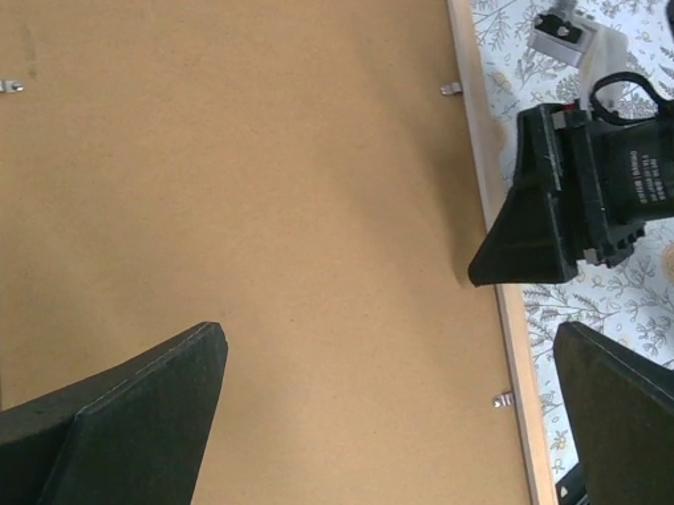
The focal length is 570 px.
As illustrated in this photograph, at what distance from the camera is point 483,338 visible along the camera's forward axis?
0.402 meters

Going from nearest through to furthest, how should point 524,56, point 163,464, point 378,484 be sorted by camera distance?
1. point 163,464
2. point 378,484
3. point 524,56

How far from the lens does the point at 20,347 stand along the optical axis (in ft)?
1.091

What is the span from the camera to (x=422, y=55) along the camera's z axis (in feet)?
1.425

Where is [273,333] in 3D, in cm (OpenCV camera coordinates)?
(-3.9, 5.1, 36.7)

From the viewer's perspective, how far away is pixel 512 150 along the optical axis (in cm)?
43.8

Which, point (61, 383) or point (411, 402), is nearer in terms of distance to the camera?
point (61, 383)

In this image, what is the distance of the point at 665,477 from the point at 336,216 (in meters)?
0.318

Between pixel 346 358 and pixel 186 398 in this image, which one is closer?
pixel 186 398

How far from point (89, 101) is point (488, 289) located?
29.1cm

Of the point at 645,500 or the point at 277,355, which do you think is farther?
the point at 277,355

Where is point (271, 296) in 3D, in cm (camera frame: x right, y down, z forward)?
(-4.1, 2.8, 37.1)

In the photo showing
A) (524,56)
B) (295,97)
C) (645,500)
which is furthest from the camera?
(524,56)

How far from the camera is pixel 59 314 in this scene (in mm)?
340

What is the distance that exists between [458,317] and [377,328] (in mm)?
61

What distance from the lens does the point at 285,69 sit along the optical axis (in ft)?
1.325

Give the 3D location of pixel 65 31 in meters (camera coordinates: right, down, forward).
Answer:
(-0.167, -0.137, 0.372)

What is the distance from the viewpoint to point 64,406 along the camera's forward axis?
0.091 meters

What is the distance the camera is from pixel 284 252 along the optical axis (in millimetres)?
379

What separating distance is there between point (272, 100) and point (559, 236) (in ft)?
0.693

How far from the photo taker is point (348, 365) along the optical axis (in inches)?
14.73

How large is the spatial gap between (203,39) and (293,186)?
0.116m

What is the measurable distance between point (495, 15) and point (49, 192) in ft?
1.167
